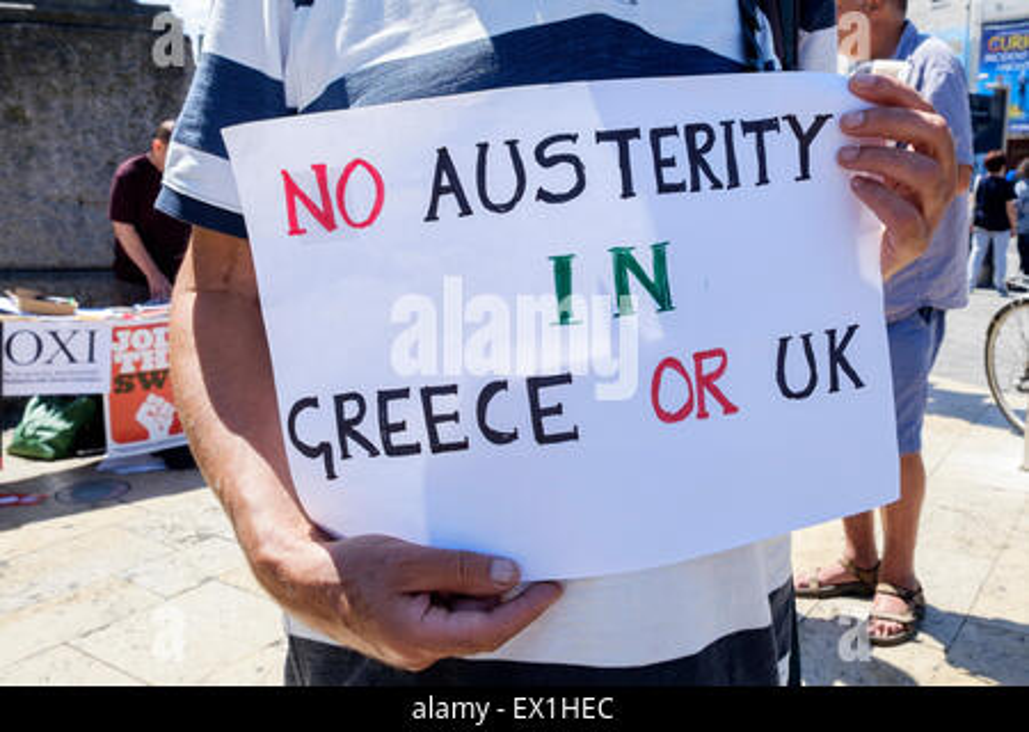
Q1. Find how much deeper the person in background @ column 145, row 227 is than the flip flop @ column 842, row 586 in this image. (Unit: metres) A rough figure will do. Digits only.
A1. 1.6

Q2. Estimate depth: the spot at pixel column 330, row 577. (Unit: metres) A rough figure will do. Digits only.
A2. 1.4

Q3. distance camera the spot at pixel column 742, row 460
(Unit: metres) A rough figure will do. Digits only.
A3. 1.5

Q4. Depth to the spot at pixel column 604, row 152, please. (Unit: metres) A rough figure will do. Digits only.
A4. 1.5

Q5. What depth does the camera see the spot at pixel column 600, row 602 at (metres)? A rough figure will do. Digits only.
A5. 1.5

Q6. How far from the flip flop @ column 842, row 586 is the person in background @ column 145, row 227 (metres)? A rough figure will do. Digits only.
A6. 3.1

